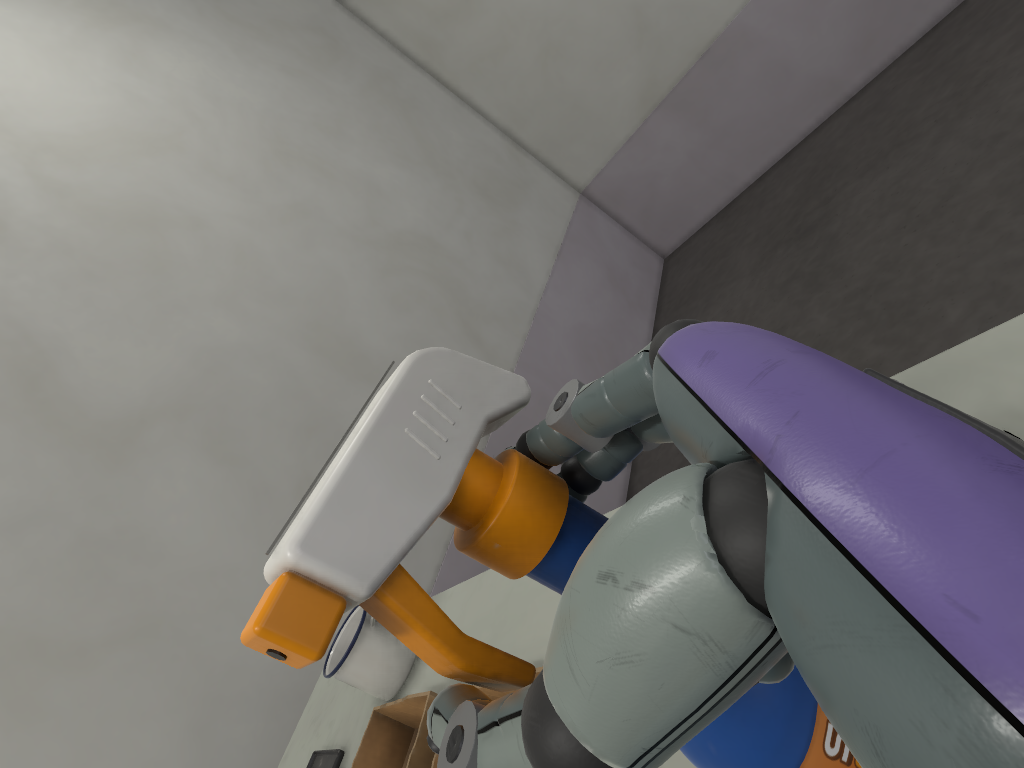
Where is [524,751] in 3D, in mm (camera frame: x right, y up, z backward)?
(2, -64, -102)

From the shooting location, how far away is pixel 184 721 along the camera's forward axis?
1.111 m

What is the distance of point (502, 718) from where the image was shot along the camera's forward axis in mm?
108

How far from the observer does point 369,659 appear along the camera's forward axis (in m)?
0.655

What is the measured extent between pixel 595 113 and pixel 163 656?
97.25 inches

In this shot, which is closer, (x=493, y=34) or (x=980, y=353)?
(x=980, y=353)

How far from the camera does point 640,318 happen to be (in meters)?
2.608

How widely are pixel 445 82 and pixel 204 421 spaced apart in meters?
1.968

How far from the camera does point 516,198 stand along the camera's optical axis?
8.347 feet

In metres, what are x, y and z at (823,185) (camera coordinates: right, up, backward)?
(1.109, 0.707, -2.080)

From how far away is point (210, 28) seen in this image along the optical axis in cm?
202.7

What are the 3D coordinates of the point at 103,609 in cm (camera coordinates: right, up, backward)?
(-78.7, -43.4, -112.5)

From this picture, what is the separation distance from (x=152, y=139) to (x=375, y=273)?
72.0 cm

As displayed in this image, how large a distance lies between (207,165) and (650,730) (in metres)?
2.032

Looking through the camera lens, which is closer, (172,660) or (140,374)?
(172,660)

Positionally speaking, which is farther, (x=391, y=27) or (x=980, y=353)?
(x=391, y=27)

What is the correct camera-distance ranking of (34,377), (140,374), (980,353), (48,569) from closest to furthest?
(980,353)
(48,569)
(34,377)
(140,374)

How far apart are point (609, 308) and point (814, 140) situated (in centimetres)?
103.5

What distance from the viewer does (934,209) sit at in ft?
5.057

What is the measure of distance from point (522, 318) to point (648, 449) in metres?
2.026

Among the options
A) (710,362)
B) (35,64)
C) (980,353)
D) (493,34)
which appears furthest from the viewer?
(493,34)

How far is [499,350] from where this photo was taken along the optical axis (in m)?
2.043

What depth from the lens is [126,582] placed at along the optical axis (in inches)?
45.84
